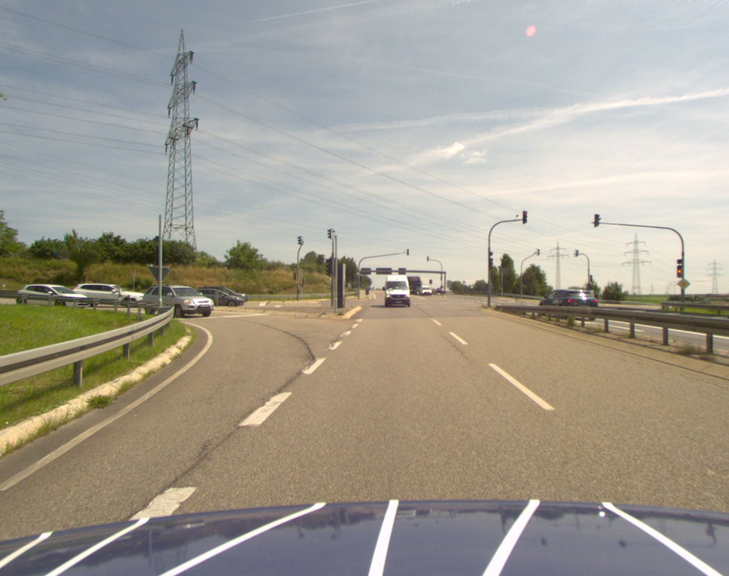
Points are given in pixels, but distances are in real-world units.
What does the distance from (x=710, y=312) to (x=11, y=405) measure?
110ft

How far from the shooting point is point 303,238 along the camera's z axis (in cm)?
4121

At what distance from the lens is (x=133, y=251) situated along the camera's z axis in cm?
5944

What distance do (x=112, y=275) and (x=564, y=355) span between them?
58937 mm

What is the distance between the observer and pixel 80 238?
53320 millimetres

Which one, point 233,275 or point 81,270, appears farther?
point 233,275

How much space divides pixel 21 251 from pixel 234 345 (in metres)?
60.0

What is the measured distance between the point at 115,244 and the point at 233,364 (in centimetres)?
5821

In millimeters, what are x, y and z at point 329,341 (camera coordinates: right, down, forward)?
(-1051, 1704, 13223)

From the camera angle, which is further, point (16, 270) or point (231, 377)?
point (16, 270)

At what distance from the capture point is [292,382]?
7.70m

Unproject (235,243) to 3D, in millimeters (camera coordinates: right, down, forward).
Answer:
(-20426, -7045, 68493)

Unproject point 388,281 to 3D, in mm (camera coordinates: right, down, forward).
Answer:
(2023, -533, 33637)

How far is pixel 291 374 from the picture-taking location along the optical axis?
27.4 feet

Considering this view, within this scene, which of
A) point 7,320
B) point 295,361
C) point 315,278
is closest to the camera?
point 295,361

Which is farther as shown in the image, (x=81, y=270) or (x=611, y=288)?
(x=611, y=288)

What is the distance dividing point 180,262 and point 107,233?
9.76 metres

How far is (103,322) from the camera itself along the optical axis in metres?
19.5

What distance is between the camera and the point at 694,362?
733 centimetres

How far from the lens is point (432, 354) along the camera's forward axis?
32.8 ft

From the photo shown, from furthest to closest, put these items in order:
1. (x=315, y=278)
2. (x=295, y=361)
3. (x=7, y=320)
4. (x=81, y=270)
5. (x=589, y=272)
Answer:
(x=315, y=278)
(x=81, y=270)
(x=589, y=272)
(x=7, y=320)
(x=295, y=361)

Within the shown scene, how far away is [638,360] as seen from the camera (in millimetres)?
8406

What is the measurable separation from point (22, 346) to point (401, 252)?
153 ft
